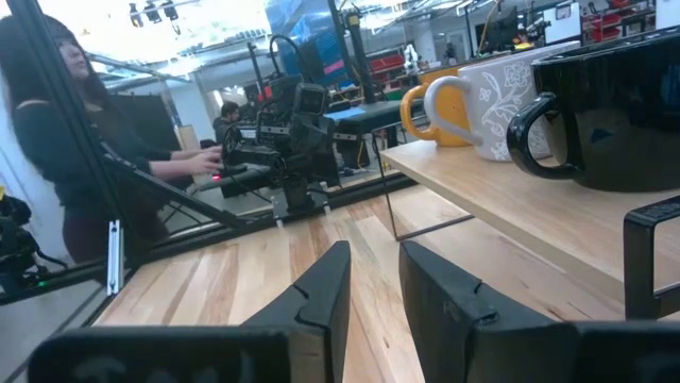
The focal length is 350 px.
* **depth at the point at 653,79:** 0.174 meters
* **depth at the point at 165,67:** 4.075 meters
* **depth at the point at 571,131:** 0.211 meters
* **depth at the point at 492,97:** 0.300 meters
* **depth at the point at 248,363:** 0.036 meters
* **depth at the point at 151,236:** 0.754 meters
